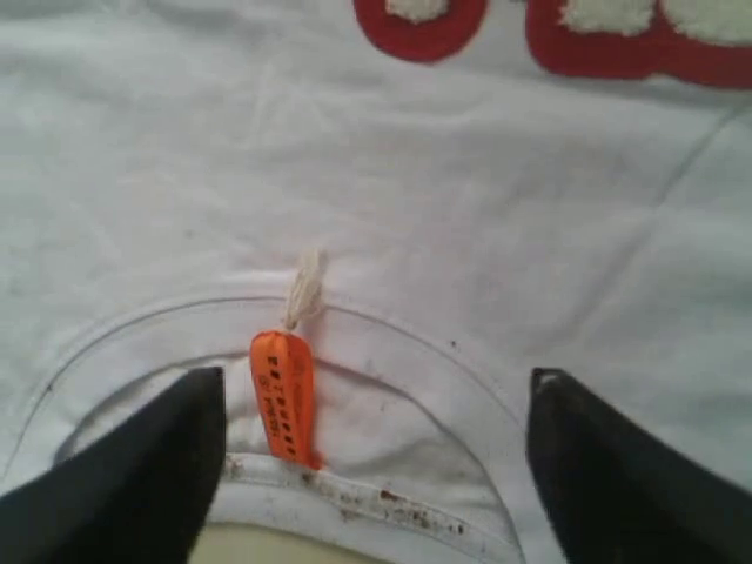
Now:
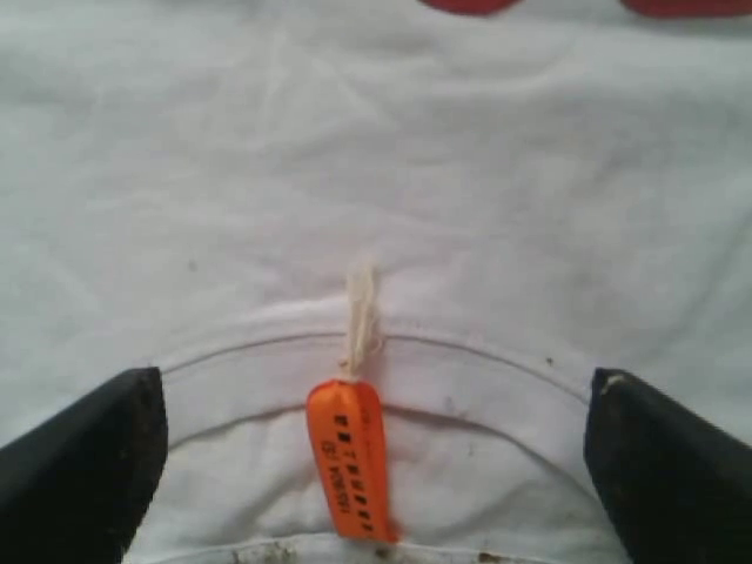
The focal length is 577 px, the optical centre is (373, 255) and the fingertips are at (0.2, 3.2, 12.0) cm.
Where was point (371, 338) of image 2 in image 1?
[310, 305]
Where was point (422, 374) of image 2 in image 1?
[351, 340]
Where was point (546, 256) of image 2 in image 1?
[458, 260]
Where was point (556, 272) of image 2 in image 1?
[464, 273]
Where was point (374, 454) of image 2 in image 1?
[303, 395]
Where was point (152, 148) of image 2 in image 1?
[167, 140]
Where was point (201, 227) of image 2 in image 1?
[197, 204]
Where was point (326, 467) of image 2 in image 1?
[262, 396]
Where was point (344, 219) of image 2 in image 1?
[303, 211]
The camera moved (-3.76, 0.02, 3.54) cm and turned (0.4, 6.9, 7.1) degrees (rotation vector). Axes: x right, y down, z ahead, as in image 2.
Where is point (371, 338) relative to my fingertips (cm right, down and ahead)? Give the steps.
Same point in image 1: (310, 305)
Lens distortion: small
Corrected for the turn = (310, 305) rotated by (-0.4, -6.9, -7.1) degrees = (246, 322)
Shift in x = 246 - 371 = -125 px
Pixels from centre = 246 - 373 = -127 px
Depth = (focal length * move right - pixels from centre * move ahead) / shift = (577 * (-3.76) - (-127) * 3.54) / (-125) = (-2169.52 - (-449.58)) / (-125) = -1719.94 / (-125) = 13.8 cm
Right of the camera = (x - centre x) * depth / focal length = (371 - 373) * 13.8 / 577 = 0.0 cm
Down from the camera = (y - centre y) * depth / focal length = (338 - 255) * 13.8 / 577 = 2.0 cm
From the fingertips = (right, down, depth) - fingertips = (0.0, 2.0, 13.8) - (0.2, 3.2, 12.0) = (-0.2, -1.2, 1.8) cm
Is that point where the fingertips would close? no
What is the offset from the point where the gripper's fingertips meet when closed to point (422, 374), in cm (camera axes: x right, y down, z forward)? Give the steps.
Same point in image 1: (351, 340)
Lens distortion: small
Corrected for the turn = (351, 340) rotated by (-0.4, -6.9, -7.1) degrees = (292, 351)
Shift in x = 292 - 422 = -130 px
Pixels from centre = 292 - 373 = -81 px
Depth = (focal length * move right - pixels from centre * move ahead) / shift = (577 * (-3.76) - (-81) * 3.54) / (-130) = (-2169.52 - (-286.74)) / (-130) = -1882.78 / (-130) = 14.5 cm
Right of the camera = (x - centre x) * depth / focal length = (422 - 373) * 14.5 / 577 = 1.2 cm
Down from the camera = (y - centre y) * depth / focal length = (374 - 255) * 14.5 / 577 = 3.0 cm
From the fingertips = (right, down, depth) - fingertips = (1.2, 3.0, 14.5) - (0.2, 3.2, 12.0) = (1.0, -0.2, 2.5) cm
Is that point where the fingertips would close? no
